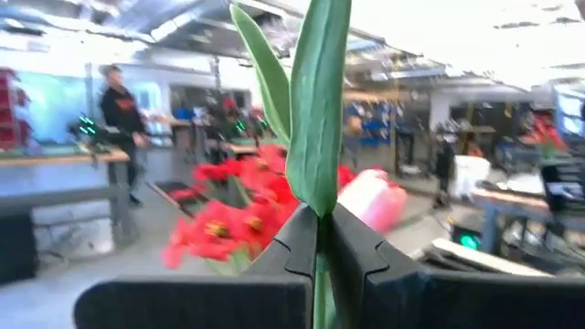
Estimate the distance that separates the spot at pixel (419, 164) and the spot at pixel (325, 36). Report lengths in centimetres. About 551.8 centimetres
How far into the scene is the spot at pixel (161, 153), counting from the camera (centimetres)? About 489.2 centimetres
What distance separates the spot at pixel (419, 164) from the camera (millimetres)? About 5157 millimetres
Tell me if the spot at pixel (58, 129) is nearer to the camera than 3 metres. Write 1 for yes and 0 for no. 0
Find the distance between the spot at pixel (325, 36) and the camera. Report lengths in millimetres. About 82 millimetres
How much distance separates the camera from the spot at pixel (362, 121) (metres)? About 5.251 metres
